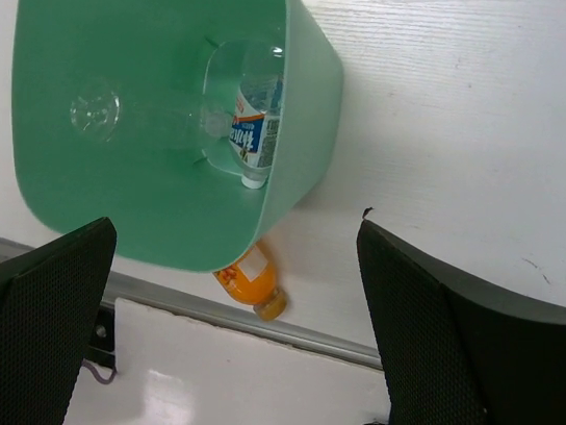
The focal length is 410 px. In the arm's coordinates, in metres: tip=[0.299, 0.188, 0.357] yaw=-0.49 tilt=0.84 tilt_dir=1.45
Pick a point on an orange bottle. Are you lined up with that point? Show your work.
Orange bottle: pixel (248, 279)
Spot straight below the gripper: (361, 163)
Gap right in the image ≈ -0.114 m
Gap up in the image ≈ -0.133 m
Image right, in the arm's axes = (cos(yaw), sin(yaw)) = (cos(-0.49), sin(-0.49)) = (0.882, -0.471)
Image up, in the arm's axes = (-sin(yaw), cos(yaw)) = (0.471, 0.882)
Move = gap right · image right + gap up · image up = -0.114 · (0.882, -0.471) + (-0.133) · (0.471, 0.882) = (-0.163, -0.064) m
Goal = tip + move = (0.299, 0.188) + (-0.163, -0.064) = (0.136, 0.124) m
Length of the move = √((-0.163)² + (-0.064)²) = 0.175 m
Lined up (within 0.02 m)? 0.175 ≥ 0.02, so no
